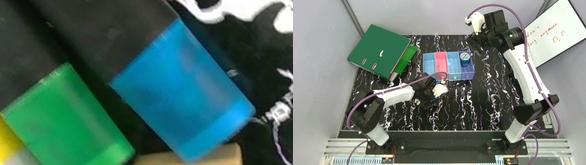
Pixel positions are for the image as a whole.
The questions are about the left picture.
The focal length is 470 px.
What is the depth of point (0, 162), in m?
0.147
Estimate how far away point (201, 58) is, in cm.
12.4
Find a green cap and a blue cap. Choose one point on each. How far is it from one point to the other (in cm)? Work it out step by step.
Green cap: at (68, 127), depth: about 13.5 cm
Blue cap: at (180, 99), depth: about 12.5 cm
Gap across the image: about 3.3 cm
Depth gap = 13.5 - 12.5 = 1.0 cm
Distance = sqrt(gap across the image^2 + depth gap^2) = sqrt(3.3^2 + 1.0^2) = 3.4 cm
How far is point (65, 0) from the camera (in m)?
0.120
